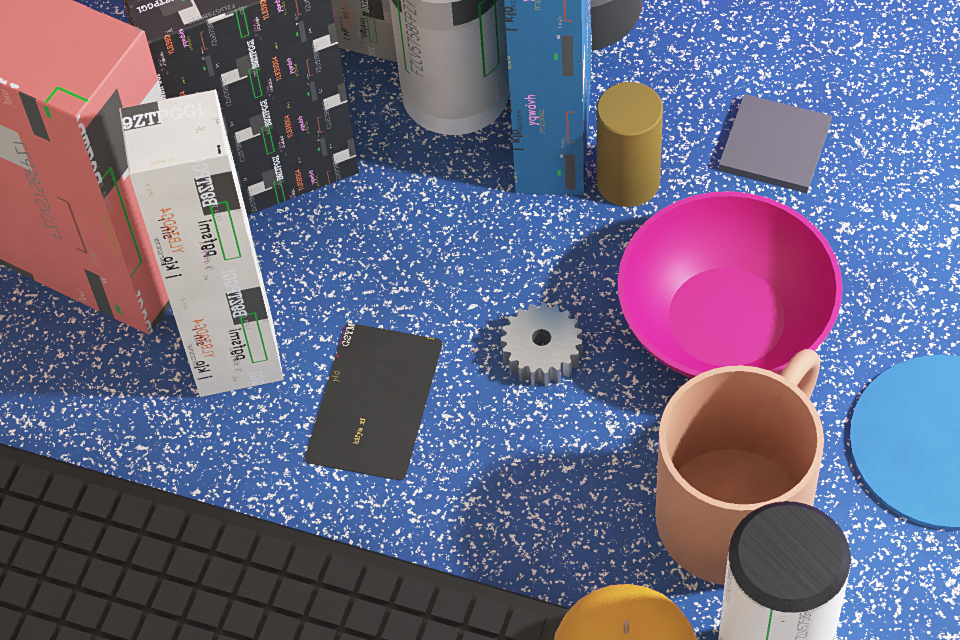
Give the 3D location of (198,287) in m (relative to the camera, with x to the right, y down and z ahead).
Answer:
(-0.137, -0.016, 1.087)

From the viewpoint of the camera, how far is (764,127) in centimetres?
124.1

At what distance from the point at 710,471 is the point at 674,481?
0.092m

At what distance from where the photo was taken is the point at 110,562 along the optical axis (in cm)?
111.3

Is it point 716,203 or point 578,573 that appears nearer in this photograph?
point 578,573

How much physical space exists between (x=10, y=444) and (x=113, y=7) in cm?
29.2

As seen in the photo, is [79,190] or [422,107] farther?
[422,107]

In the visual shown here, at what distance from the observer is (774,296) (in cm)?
118.6

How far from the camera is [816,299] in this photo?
116.7cm

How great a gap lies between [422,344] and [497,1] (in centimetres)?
18.6

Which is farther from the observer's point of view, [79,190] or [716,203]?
[716,203]

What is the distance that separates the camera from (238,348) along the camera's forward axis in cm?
114.2

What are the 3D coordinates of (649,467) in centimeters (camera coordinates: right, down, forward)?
(8.7, 7.6, 114.2)

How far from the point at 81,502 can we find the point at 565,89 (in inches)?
12.79

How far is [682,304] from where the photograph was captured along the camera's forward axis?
118.6cm

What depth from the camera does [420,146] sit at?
1.253 m

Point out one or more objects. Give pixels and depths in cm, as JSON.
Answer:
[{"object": "gear", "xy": [548, 355], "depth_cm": 116.2}, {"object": "mug", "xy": [734, 456], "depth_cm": 113.8}]

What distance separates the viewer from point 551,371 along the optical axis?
1163mm
